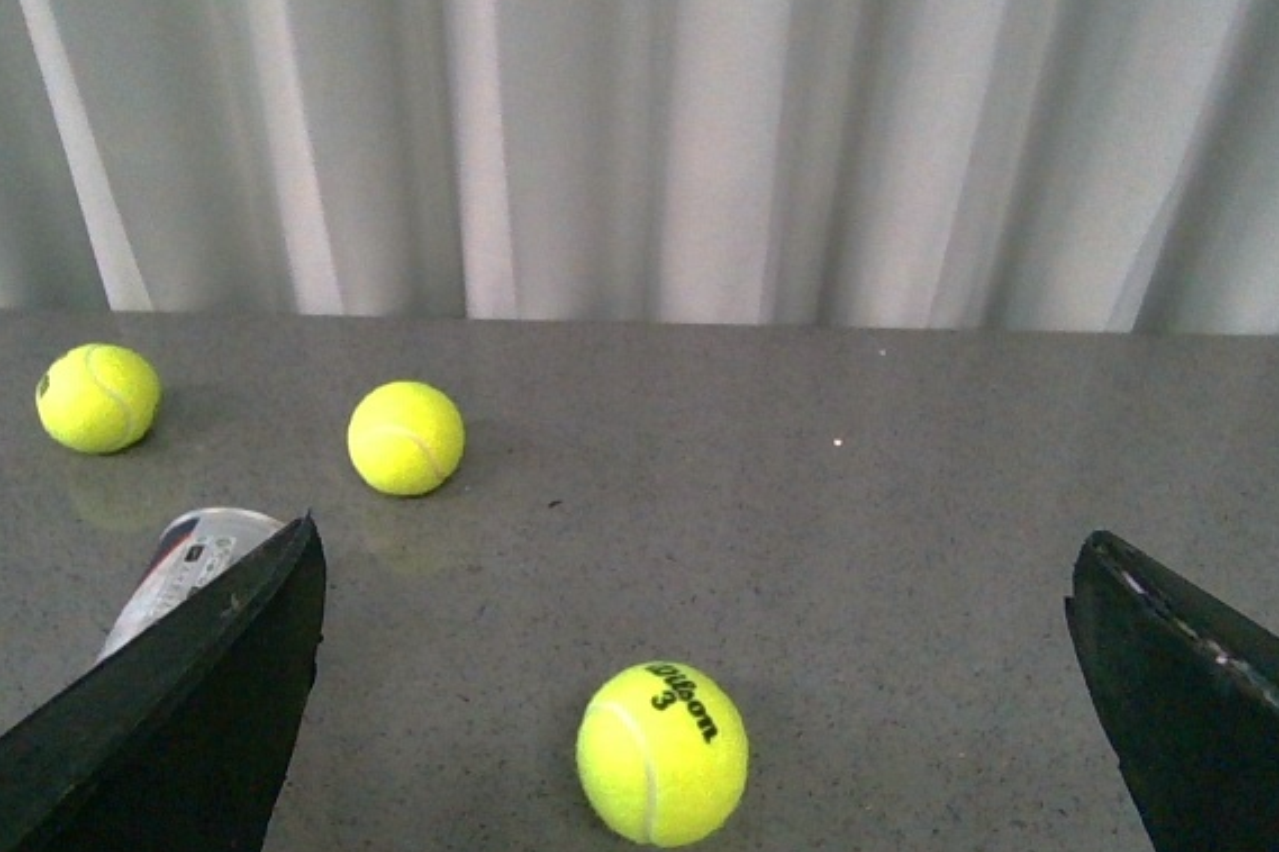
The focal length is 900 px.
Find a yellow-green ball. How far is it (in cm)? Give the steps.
Location: (659, 751)
Edges: (576, 755), (749, 755)
Apparent size = 749 - 576 = 173 px
True size: about 6.4 cm
Depth = focal length * true size / apparent size = 900 * 6.4 / 173 = 33.3 cm
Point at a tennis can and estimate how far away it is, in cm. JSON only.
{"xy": [189, 563], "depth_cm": 38.9}
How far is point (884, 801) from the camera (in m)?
0.375
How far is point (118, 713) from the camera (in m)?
0.070
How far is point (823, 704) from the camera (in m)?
0.416
